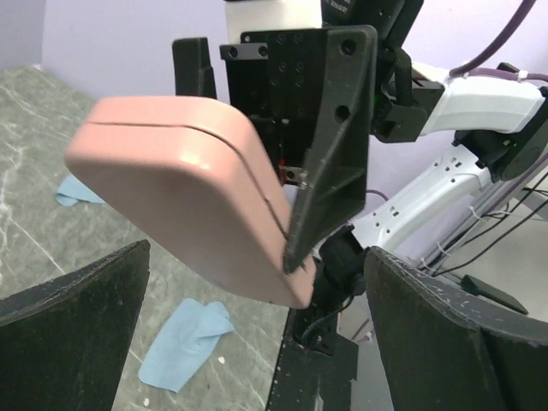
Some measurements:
If the hand keeps moving straight where it points, how far until the fingertips are level with the light blue cloth at (197,324)? Answer in a sentence. Answer: In the pointing direction, the distance still to close between the jaws and the light blue cloth at (197,324) is 11.1 cm.
Am I to the right of the pink case at (166,154), meaning I should slide left? Answer: Yes
Lateral offset direction of the light blue cloth at (197,324) relative to the TCP: left or right? Answer in a sentence. Answer: To reach the light blue cloth at (197,324), the hand has to go left.
